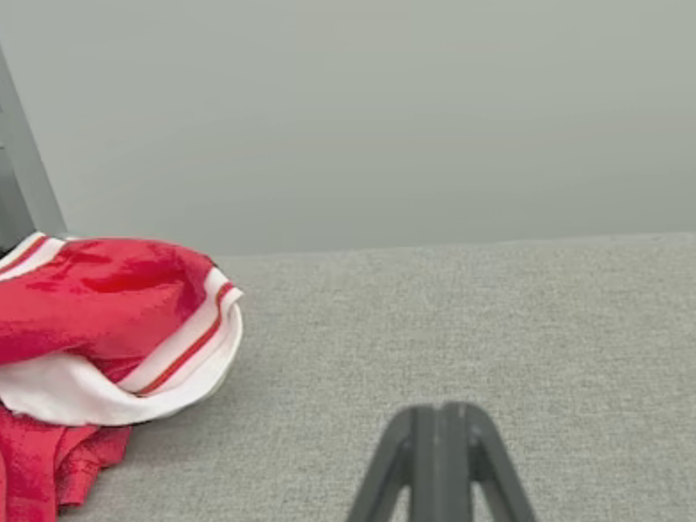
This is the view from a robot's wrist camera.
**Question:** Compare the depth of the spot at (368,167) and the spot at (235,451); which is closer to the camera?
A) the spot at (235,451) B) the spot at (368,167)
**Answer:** A) the spot at (235,451)

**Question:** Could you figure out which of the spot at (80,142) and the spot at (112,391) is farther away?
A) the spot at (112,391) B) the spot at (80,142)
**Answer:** B) the spot at (80,142)

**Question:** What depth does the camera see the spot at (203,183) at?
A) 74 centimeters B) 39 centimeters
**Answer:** A) 74 centimeters

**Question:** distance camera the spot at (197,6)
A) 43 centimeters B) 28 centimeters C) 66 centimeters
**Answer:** C) 66 centimeters

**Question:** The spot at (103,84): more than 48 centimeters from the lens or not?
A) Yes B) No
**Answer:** A) Yes

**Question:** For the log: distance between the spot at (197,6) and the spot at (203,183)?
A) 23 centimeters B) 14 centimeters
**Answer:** B) 14 centimeters

